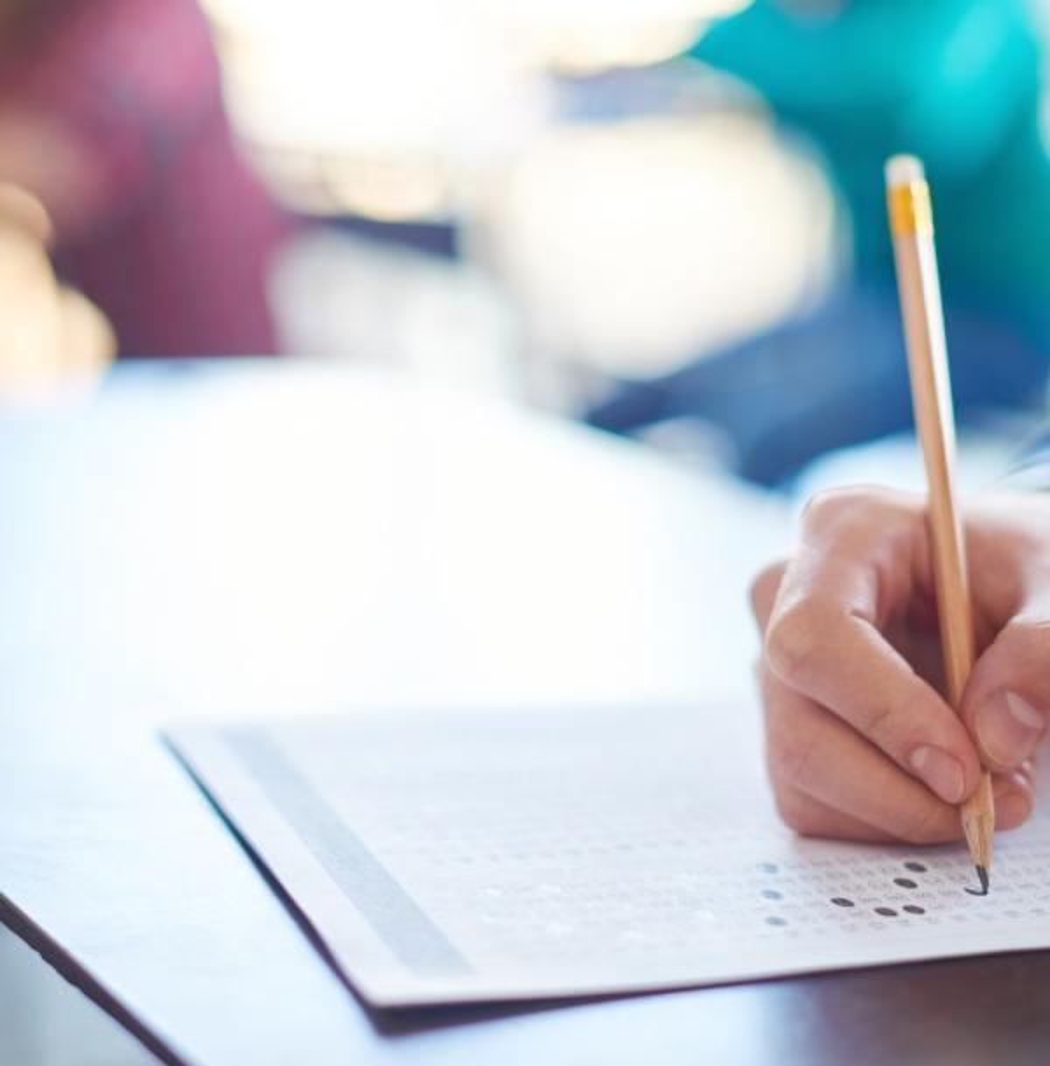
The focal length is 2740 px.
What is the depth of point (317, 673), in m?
0.796
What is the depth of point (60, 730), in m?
0.721
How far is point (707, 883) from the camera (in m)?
0.598
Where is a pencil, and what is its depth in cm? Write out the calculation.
Pixel: (938, 461)
Edges: (902, 156), (986, 891)
Span in pixels = sqrt((986 - 902)^2 + (891 - 156)^2) = 740 px
Actual span: about 17.5 cm
Distance = focal length * actual span / span in pixels = 2740 * 17.5 / 740 = 64.8 cm
